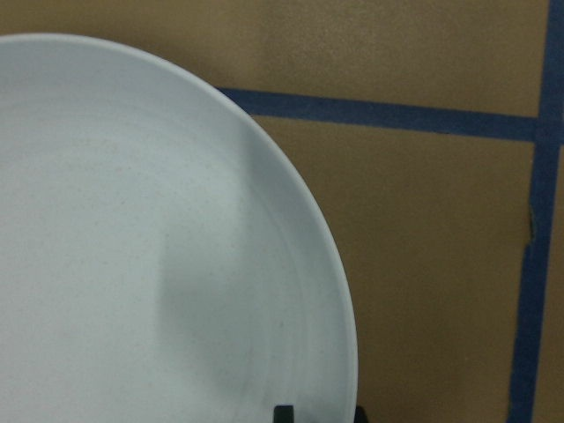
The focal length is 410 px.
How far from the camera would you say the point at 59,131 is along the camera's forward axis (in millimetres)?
163

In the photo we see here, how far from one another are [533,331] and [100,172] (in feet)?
0.605

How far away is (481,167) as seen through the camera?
16.3 centimetres

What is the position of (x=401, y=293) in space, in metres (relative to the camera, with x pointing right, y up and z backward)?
(0.048, -0.034, -0.164)

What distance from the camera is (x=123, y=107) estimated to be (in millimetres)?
156

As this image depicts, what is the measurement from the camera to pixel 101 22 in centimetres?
17.5

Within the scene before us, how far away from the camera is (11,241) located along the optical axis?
16.8 centimetres

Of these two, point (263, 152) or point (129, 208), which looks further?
point (129, 208)

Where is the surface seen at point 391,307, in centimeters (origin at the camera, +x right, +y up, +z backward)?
(4.4, -3.9, -16.4)

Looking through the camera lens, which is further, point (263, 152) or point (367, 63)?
point (367, 63)

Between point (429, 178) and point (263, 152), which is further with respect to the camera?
point (429, 178)

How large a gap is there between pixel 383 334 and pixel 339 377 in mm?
35

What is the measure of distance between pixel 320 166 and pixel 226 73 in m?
0.055

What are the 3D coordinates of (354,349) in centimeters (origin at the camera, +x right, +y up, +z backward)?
(2.4, -4.6, -13.5)

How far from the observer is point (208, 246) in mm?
162

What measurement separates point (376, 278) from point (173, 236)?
0.084 meters

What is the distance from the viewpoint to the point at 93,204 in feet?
0.547

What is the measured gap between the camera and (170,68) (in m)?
0.140

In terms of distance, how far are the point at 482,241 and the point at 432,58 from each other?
0.250 feet

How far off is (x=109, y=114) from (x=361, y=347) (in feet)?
0.447

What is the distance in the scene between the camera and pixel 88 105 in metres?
0.157
